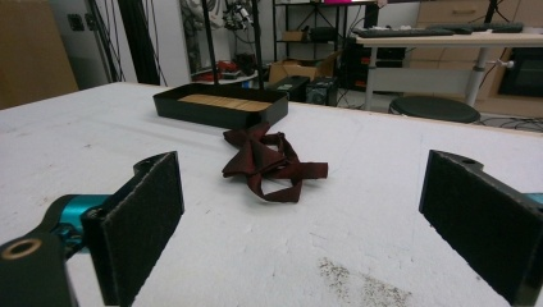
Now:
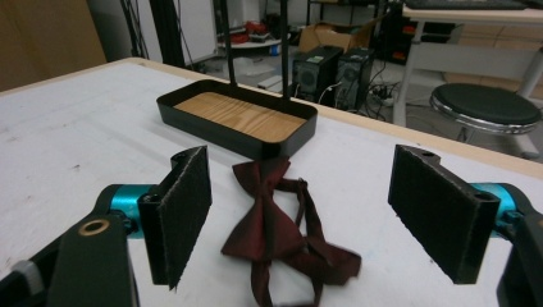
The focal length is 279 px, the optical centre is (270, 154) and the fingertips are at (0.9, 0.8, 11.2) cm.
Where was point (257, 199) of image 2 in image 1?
[246, 143]
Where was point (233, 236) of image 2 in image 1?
[230, 163]
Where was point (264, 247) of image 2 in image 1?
[255, 166]
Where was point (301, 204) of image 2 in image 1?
[280, 147]
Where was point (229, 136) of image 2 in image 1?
[218, 117]
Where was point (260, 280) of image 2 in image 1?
[254, 180]
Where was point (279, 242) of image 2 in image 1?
[266, 160]
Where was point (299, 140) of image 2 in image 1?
[275, 114]
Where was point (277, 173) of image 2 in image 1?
[260, 130]
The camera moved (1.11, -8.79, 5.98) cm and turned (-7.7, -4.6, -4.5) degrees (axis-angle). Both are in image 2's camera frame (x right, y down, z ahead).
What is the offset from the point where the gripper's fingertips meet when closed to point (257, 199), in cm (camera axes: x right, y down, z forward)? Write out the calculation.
In image 1: (246, 143)
Lens distortion: small
Without the rotation = (246, 143) rotated by (7.7, 4.6, 4.5) degrees = (271, 104)
Disparity in y = 104 − 199 = -95 px
Pixels from centre = 104 − 154 = -50 px
Depth = (focal length × move down − pixels from centre × move ahead) ÷ disparity = (279 × (-8.79) − (-50) × 5.98) ÷ (-95) = (-2452.41 − (-299)) ÷ (-95) = -2153.41 ÷ (-95) = 22.7 cm
Right of the camera = (x − centre x) × depth ÷ focal length = (257 − 270) × 22.7 ÷ 279 = -1.1 cm
Down from the camera = (y − centre y) × depth ÷ focal length = (199 − 154) × 22.7 ÷ 279 = 3.7 cm
Offset = (right, down, depth) − fingertips = (-1.1, 3.7, 22.7) − (0.9, 0.8, 11.2) = (-2.0, 2.9, 11.5) cm
Is that point where the fingertips would close? no
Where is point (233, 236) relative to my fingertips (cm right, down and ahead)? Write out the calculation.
In image 1: (230, 163)
Lens distortion: small
Without the rotation = (230, 163) rotated by (7.7, 4.6, 4.5) degrees = (253, 123)
Disparity in y = 123 − 236 = -113 px
Pixels from centre = 123 − 154 = -31 px
Depth = (focal length × move down − pixels from centre × move ahead) ÷ disparity = (279 × (-8.79) − (-31) × 5.98) ÷ (-113) = (-2452.41 − (-185.38)) ÷ (-113) = -2267.03 ÷ (-113) = 20.1 cm
Right of the camera = (x − centre x) × depth ÷ focal length = (233 − 270) × 20.1 ÷ 279 = -2.7 cm
Down from the camera = (y − centre y) × depth ÷ focal length = (236 − 154) × 20.1 ÷ 279 = 5.9 cm
Offset = (right, down, depth) − fingertips = (-2.7, 5.9, 20.1) − (0.9, 0.8, 11.2) = (-3.6, 5.1, 8.9) cm
Is that point where the fingertips would close? no
